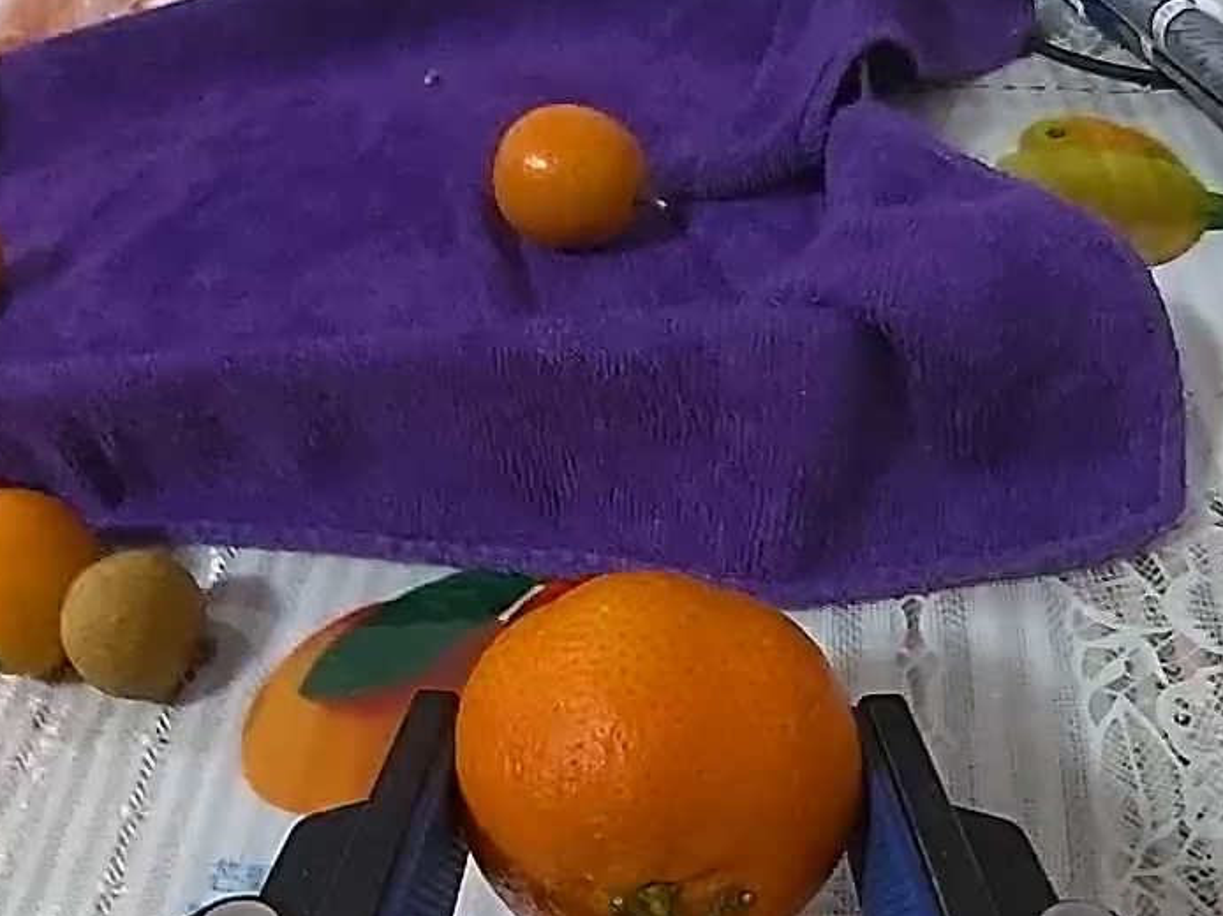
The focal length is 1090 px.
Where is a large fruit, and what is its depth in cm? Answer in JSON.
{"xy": [659, 754], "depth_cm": 9.4}
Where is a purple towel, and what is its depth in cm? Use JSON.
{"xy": [846, 372], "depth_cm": 15.1}
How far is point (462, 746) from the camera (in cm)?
10.3
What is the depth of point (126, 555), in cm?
16.8
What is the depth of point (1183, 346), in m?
0.19
